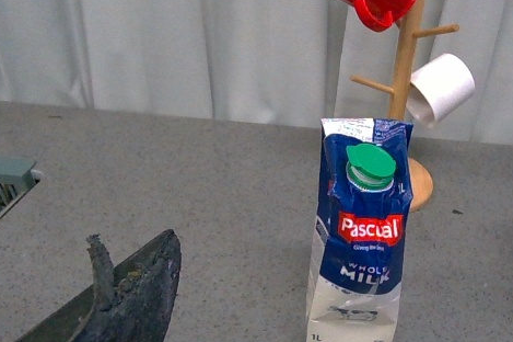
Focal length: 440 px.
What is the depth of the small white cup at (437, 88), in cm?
52.3
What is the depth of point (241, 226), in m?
0.512
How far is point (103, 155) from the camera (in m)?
0.616
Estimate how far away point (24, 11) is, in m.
0.647
